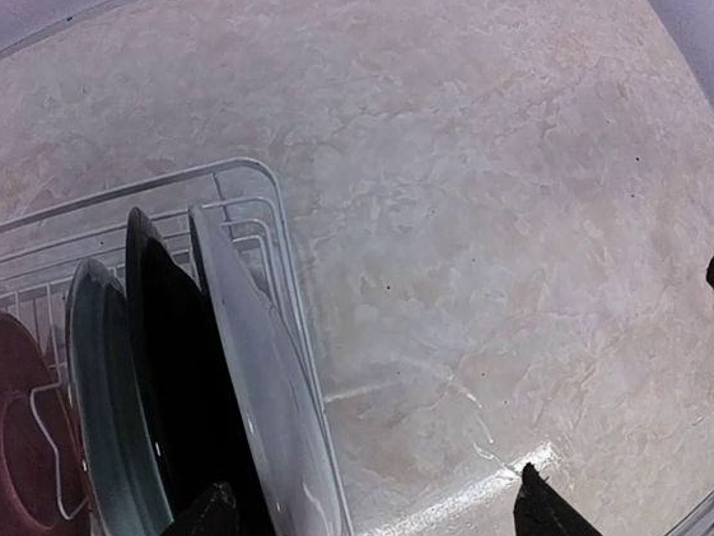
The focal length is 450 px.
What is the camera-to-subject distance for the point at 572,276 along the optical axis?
0.366m

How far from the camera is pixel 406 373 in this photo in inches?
13.03

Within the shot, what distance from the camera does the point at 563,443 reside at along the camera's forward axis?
337 millimetres

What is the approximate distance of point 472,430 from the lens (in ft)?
1.079

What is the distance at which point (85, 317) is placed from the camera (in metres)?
0.145

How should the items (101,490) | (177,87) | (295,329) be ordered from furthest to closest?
(177,87)
(295,329)
(101,490)

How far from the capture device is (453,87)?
0.385 m

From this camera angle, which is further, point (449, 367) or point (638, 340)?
point (638, 340)

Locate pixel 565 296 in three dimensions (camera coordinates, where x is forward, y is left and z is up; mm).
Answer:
(361, -181, -24)

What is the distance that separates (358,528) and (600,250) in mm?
320

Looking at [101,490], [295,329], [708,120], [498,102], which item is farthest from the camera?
[708,120]

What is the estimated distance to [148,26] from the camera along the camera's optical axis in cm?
35.7

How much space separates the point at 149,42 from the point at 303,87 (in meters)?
0.158

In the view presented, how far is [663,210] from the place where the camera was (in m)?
0.398

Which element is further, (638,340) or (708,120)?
(708,120)

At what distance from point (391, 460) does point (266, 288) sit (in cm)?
15.9

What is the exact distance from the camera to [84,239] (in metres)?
0.315

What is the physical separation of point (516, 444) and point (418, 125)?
11.03 inches

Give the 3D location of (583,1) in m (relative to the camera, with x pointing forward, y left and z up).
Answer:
(0.444, -0.279, 0.335)

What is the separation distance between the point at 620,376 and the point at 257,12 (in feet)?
1.573

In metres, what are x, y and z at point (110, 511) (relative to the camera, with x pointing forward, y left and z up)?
(0.110, 0.077, -0.074)

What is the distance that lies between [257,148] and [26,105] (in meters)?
0.243

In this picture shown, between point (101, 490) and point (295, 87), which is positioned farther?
point (295, 87)
